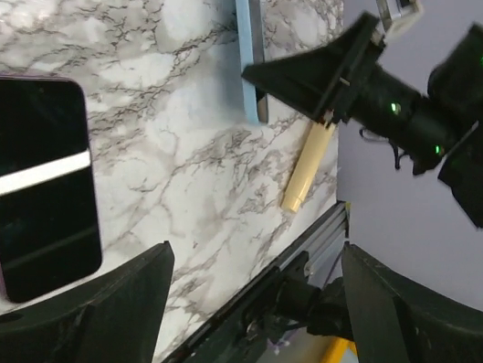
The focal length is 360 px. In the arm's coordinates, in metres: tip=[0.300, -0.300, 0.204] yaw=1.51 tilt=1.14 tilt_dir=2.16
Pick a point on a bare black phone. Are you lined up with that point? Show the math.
Bare black phone: at (35, 168)
Going straight down, the gripper lands at: (32, 199)
Gap right in the image ≈ 0.004 m
Gap up in the image ≈ 0.020 m
Image right, in the arm's axes = (cos(yaw), sin(yaw)) = (cos(1.51), sin(1.51)) = (0.061, 0.998)
Image up, in the arm's axes = (-sin(yaw), cos(yaw)) = (-0.998, 0.061)
Move = gap right × image right + gap up × image up = 0.004 × (0.061, 0.998) + 0.020 × (-0.998, 0.061) = (-0.020, 0.005) m
Goal = tip + move = (0.300, -0.300) + (-0.020, 0.005) = (0.280, -0.295) m
Distance to move = √((-0.020)² + 0.005²) = 0.021 m
Lined up (within 0.02 m)? 0.021 ≥ 0.02, so no
